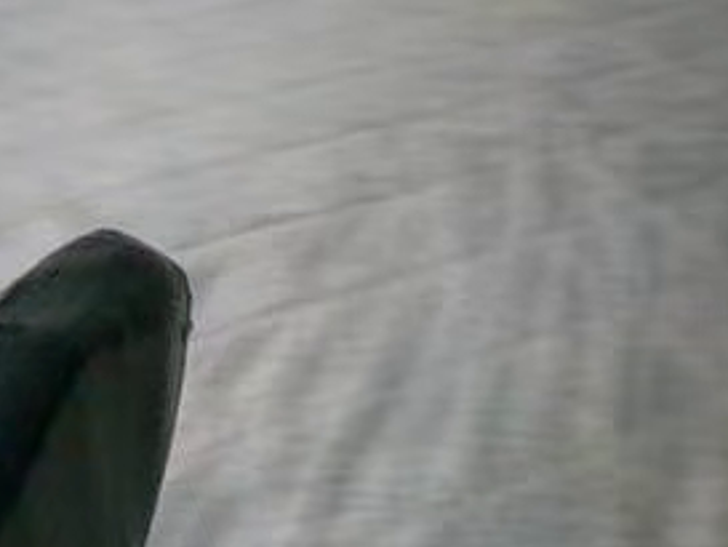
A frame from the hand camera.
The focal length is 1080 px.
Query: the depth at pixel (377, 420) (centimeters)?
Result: Close to 64.1 cm.
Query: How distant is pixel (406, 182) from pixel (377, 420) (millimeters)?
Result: ~261 mm
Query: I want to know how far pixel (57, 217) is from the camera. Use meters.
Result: Looks like 0.813 m.
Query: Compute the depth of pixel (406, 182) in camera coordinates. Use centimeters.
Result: Approximately 84.8 cm.
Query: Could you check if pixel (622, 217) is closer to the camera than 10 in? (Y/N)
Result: N
